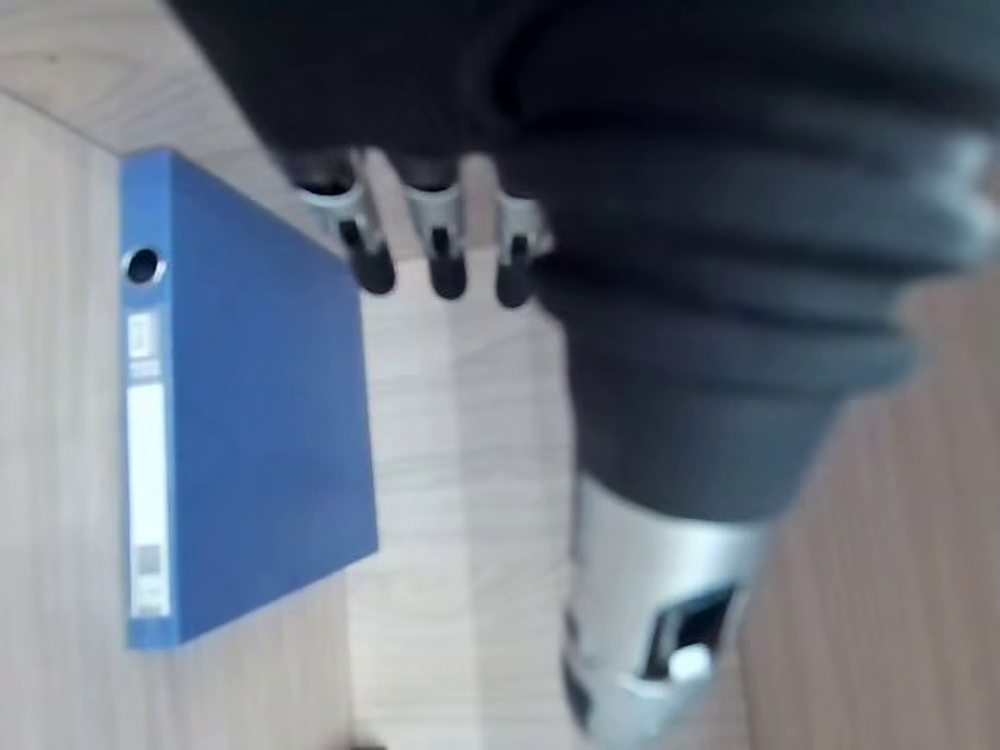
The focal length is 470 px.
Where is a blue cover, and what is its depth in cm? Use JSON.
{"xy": [252, 496], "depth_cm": 32.1}
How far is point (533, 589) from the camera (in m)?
0.421
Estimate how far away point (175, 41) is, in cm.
20.5
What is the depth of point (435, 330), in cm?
46.1
